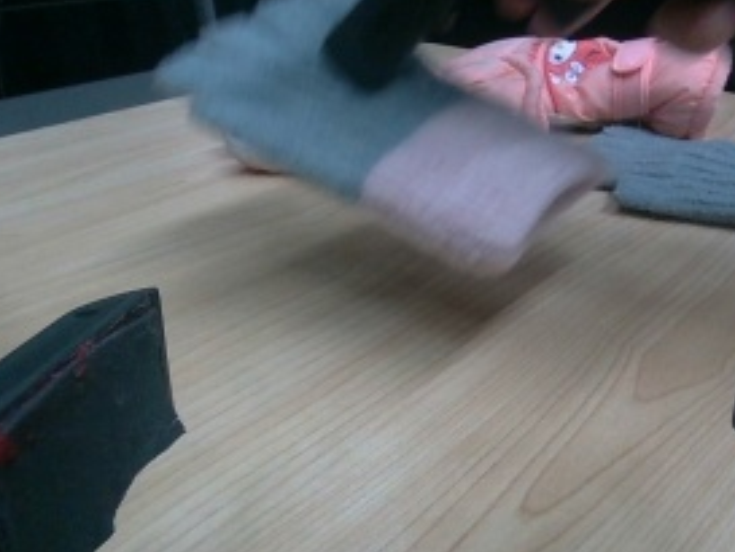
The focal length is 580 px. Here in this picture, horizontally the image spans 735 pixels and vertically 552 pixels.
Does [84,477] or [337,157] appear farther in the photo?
[337,157]

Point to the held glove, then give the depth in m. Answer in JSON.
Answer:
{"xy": [394, 144], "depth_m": 0.195}

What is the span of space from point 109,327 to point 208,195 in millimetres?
269

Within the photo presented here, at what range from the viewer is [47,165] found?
0.396 meters

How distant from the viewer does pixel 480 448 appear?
166mm

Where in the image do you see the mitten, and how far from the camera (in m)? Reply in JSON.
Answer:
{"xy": [596, 79], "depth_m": 0.367}

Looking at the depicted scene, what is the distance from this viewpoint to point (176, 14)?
174.6 cm

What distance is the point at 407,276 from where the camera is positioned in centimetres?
25.0

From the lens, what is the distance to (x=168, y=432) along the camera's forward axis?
91 mm

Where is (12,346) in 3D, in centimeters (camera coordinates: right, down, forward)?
(-13.3, 2.6, 22.3)

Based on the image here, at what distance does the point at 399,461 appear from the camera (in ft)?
0.538

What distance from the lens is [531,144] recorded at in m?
0.193

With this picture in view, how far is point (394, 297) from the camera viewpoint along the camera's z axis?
23.6cm

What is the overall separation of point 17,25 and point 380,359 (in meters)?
1.814

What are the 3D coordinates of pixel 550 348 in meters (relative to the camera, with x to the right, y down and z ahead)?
(0.065, 0.026, 0.202)

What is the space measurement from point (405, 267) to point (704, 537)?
152 millimetres

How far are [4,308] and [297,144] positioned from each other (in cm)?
14.7

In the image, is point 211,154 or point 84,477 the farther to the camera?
point 211,154

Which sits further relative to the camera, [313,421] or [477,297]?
[477,297]
